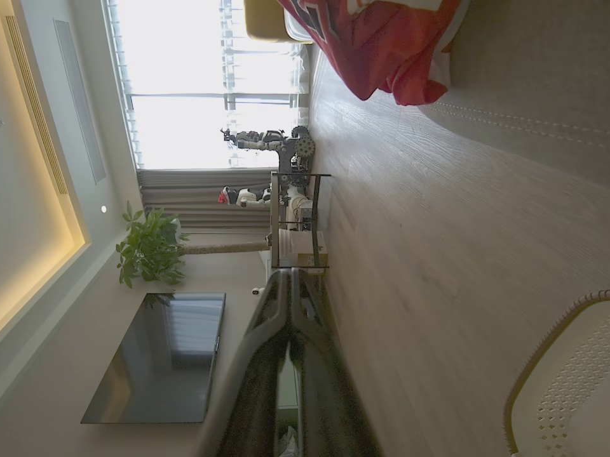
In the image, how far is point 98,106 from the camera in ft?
12.291

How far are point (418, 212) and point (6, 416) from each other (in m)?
3.167

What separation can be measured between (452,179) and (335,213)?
1.534 m

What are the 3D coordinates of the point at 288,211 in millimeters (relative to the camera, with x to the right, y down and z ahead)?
(-192, -184, 3554)

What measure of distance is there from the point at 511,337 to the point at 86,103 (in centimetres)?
454.4

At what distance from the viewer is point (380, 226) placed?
1458 millimetres

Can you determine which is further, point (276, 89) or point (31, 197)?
point (276, 89)

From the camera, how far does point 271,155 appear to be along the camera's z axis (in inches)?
162.46

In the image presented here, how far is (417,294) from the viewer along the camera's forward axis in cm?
110.6

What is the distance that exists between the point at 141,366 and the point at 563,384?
8.845ft

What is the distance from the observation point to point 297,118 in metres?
3.980

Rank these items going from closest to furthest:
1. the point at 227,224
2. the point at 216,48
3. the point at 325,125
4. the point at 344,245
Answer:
the point at 344,245, the point at 325,125, the point at 216,48, the point at 227,224

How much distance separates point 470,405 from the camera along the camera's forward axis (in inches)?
32.03

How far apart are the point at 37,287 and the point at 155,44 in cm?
291.7

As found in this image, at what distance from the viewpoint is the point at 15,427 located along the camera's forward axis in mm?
2099

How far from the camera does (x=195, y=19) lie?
3.461 metres

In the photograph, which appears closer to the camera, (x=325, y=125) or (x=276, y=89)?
(x=325, y=125)

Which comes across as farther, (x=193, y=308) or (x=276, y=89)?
(x=276, y=89)

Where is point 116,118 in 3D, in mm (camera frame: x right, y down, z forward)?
(-2363, -1383, 3825)

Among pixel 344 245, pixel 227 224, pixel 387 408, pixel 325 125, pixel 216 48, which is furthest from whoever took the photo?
pixel 227 224

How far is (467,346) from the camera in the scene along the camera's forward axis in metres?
0.826

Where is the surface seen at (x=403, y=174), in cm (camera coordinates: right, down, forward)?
(36.3, -20.0, 119.5)

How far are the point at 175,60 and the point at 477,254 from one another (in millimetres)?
4038
